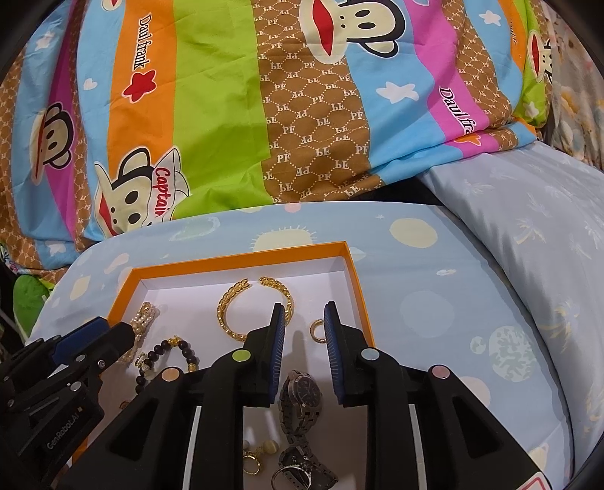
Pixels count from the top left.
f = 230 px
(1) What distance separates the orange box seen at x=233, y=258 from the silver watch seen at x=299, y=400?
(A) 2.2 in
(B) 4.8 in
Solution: B
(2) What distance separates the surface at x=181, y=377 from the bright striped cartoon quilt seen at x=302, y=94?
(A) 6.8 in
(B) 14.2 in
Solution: B
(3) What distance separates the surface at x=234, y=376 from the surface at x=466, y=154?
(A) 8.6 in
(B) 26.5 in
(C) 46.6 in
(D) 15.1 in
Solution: D
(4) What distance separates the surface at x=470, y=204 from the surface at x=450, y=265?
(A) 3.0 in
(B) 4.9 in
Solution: A
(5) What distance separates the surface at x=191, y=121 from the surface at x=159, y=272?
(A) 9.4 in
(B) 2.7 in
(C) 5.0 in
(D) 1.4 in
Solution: A
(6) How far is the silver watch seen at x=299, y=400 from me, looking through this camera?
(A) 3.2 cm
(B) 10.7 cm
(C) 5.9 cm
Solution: B
